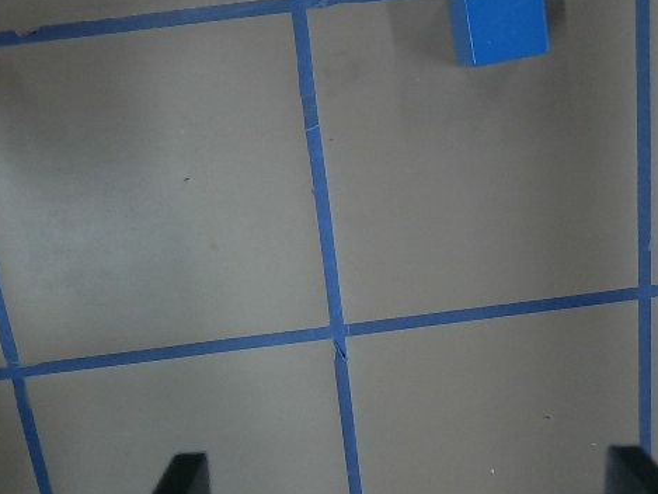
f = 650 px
Prompt: What's the horizontal offset of the blue block at (500,25) from the tool tip in this view in cm? Count right as positive.
Response: 7.7

Prompt: Robot self-check: advance 10 centimeters in gripper direction; still short of the blue block at (500,25)?
Response: yes

